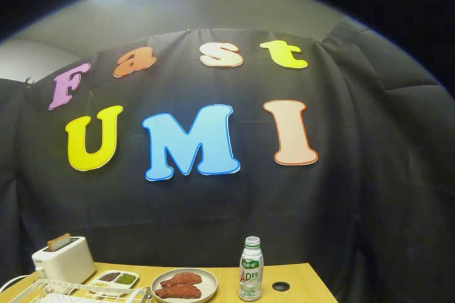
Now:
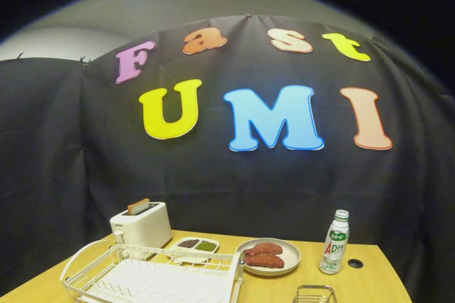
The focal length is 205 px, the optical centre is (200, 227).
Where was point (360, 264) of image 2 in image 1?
[286, 286]
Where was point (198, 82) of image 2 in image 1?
[119, 109]
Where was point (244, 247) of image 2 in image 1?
[161, 278]
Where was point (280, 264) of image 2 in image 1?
[197, 294]
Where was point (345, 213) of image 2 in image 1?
[256, 240]
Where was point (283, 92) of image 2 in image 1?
[201, 114]
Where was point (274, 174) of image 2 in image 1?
[189, 201]
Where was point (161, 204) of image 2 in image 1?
[81, 239]
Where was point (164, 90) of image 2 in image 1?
[88, 117]
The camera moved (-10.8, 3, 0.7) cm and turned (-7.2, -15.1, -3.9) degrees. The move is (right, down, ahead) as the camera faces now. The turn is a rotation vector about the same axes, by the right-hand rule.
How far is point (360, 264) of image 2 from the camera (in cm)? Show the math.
Same point in image 1: (286, 286)
Lens distortion: too large to triangulate
Depth by eye ≈ 47.2 cm
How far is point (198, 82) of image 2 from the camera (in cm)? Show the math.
Same point in image 1: (119, 109)
Lens distortion: too large to triangulate
Depth by eye ≈ 63.9 cm
